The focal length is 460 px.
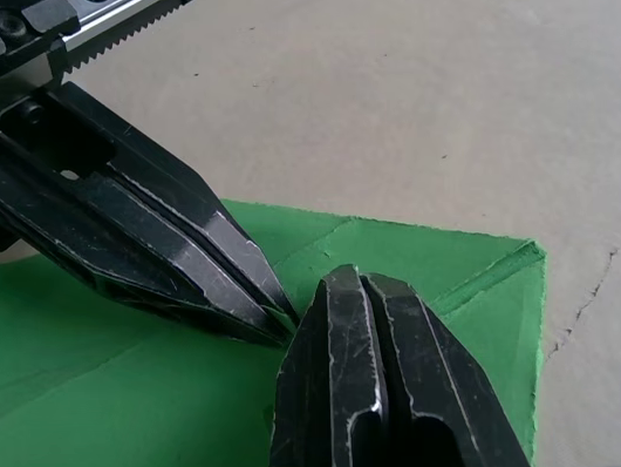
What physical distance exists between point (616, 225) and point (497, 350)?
1.72 inches

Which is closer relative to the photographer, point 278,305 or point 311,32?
point 278,305

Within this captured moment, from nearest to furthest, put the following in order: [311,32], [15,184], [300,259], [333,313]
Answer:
[333,313]
[15,184]
[300,259]
[311,32]

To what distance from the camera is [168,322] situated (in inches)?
4.41

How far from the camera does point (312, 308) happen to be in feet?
0.264

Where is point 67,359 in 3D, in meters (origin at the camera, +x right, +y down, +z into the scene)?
(-0.058, 0.030, 0.111)

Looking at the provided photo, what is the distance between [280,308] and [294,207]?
3.8 centimetres

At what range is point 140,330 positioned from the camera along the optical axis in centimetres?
11.2

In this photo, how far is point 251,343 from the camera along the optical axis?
0.331ft

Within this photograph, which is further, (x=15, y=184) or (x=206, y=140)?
(x=206, y=140)

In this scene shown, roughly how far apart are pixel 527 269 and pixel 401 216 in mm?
33

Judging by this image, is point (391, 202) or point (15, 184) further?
point (391, 202)

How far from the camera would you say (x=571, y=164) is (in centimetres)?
11.5

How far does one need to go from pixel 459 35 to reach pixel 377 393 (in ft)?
0.441

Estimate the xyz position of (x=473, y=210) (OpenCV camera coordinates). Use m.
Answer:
(0.041, -0.006, 0.114)

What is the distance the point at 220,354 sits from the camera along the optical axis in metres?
0.107

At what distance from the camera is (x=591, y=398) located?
0.086 meters

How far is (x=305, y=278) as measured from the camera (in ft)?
0.366

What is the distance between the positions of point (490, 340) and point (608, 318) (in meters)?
0.026

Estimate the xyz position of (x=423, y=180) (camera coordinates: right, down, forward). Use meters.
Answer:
(0.031, -0.014, 0.123)

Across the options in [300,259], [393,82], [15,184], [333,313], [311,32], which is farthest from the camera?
[311,32]

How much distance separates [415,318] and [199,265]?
45 mm

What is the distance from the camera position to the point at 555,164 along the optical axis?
0.116 meters
